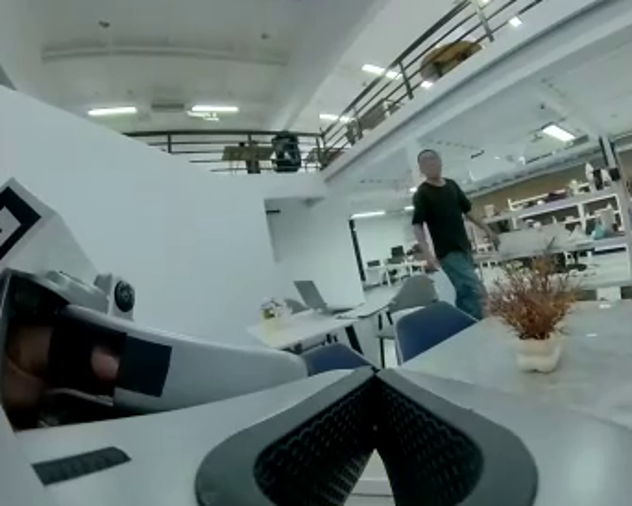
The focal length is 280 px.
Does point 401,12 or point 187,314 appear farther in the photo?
point 401,12

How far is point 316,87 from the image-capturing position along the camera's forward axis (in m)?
5.251

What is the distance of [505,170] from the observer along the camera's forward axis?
2.166 metres

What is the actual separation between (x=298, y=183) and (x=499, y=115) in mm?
3446

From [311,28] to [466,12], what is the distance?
3.093 meters

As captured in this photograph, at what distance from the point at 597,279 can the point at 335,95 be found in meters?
6.555

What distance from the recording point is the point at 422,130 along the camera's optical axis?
2848 mm

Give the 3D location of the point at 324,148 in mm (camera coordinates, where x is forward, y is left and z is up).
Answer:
(5245, -120, 2046)

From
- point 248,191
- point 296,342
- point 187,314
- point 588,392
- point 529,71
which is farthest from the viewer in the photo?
point 248,191

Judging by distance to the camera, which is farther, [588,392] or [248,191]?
[248,191]

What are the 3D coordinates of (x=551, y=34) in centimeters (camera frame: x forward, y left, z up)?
(129.6, -176.4, 174.1)

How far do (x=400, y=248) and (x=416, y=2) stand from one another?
18.351 ft

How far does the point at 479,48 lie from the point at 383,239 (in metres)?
5.131

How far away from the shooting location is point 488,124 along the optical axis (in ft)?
10.397

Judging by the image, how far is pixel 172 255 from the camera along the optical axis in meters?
2.623

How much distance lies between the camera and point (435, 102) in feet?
8.287

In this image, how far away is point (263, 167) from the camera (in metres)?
4.984

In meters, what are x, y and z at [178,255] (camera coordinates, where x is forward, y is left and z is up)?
(2.648, 1.336, -0.035)

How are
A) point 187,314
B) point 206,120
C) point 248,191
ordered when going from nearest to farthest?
point 187,314 < point 248,191 < point 206,120

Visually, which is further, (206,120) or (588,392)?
(206,120)

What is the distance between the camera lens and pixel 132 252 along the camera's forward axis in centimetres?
244.4

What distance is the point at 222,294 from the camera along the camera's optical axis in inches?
109.32

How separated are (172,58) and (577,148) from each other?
6585mm
